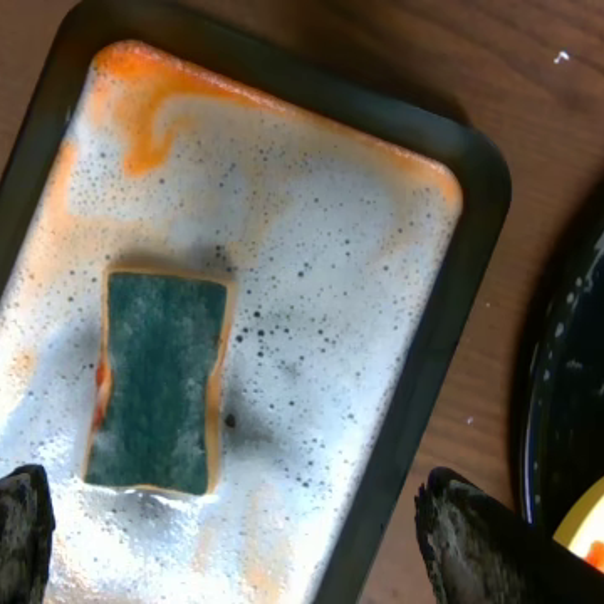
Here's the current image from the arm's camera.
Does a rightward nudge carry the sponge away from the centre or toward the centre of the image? toward the centre
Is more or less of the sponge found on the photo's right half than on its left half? less
